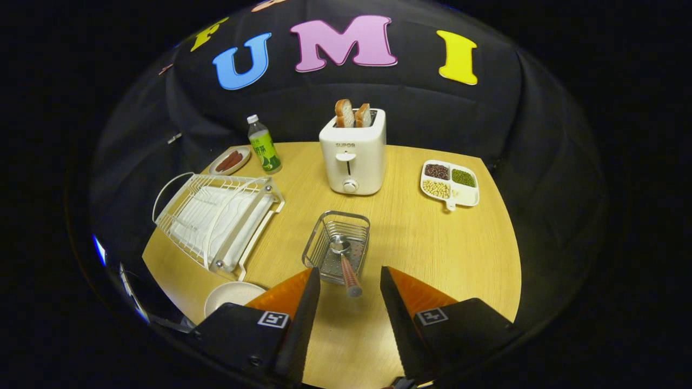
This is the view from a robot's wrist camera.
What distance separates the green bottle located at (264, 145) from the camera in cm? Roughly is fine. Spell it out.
Forty-three centimetres
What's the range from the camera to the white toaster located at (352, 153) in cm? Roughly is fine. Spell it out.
Thirty-two centimetres
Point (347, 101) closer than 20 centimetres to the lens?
Nope
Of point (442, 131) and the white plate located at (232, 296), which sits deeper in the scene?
Point (442, 131)
